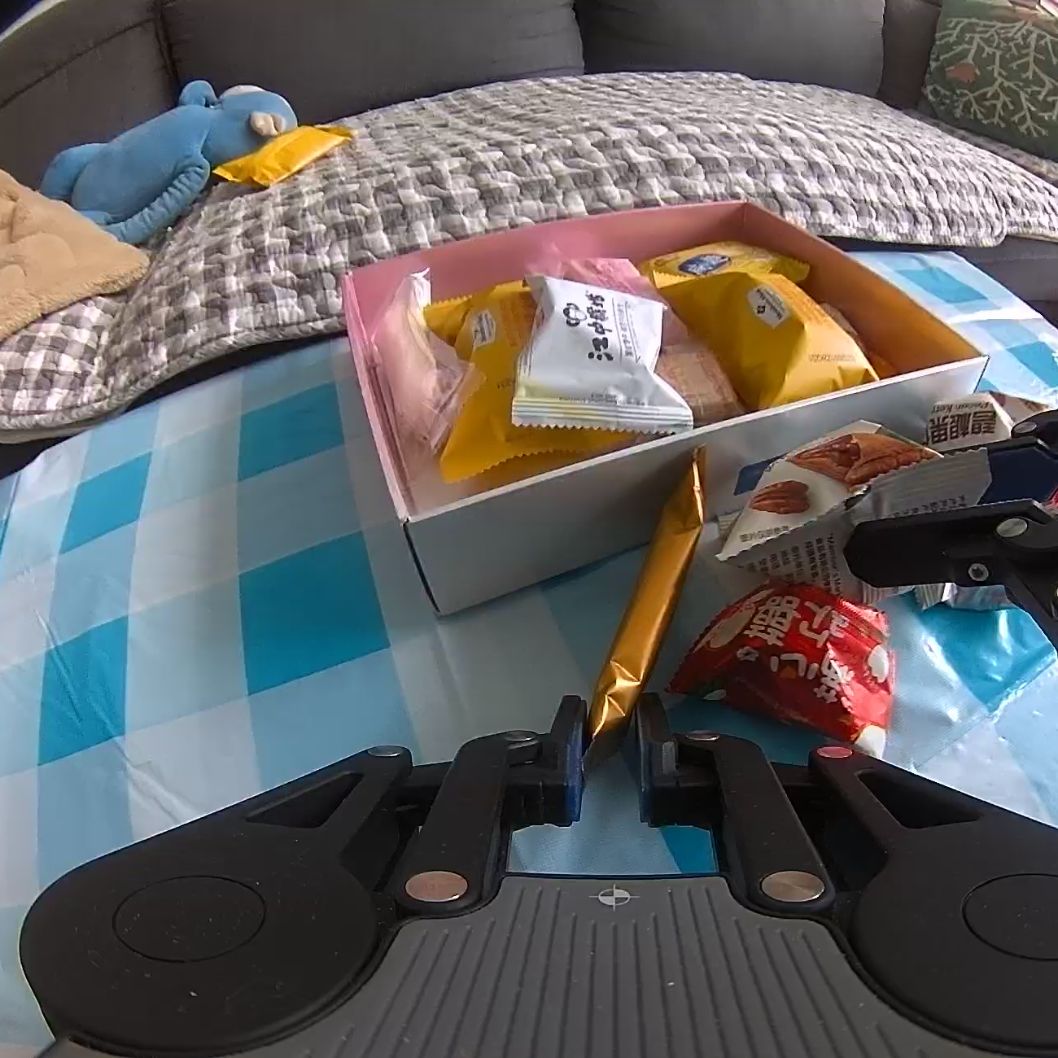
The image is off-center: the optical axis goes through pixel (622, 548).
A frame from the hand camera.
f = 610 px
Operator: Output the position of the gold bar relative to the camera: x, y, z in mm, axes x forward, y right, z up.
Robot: (163, 10, -9)
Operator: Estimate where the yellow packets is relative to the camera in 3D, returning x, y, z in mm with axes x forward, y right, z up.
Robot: (226, 64, 88)
